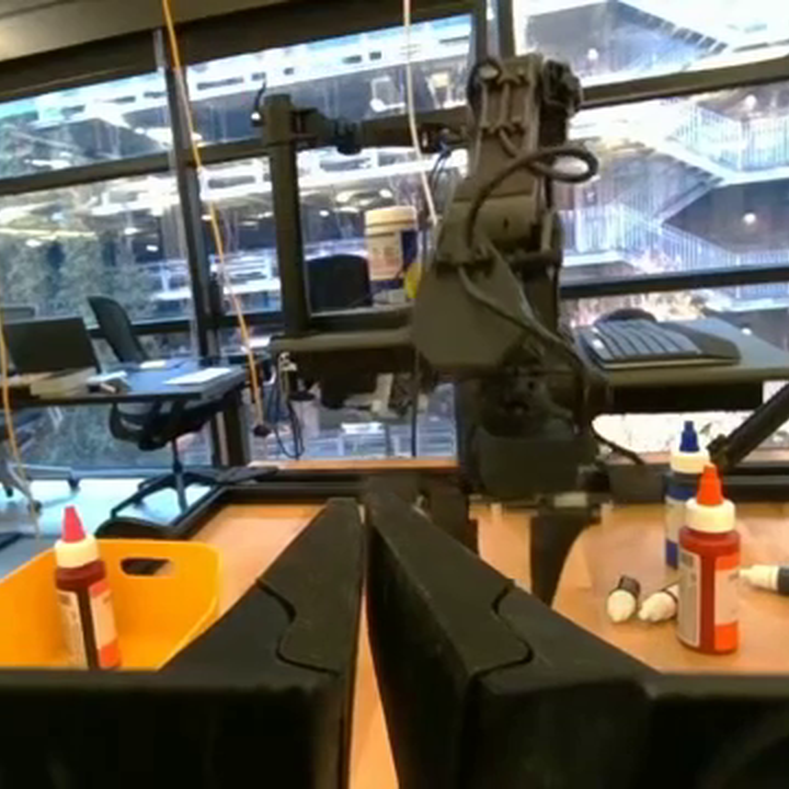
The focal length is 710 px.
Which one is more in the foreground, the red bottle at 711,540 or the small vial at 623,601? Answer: red bottle
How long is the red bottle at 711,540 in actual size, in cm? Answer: 11.9
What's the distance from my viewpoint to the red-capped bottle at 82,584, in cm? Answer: 48.0
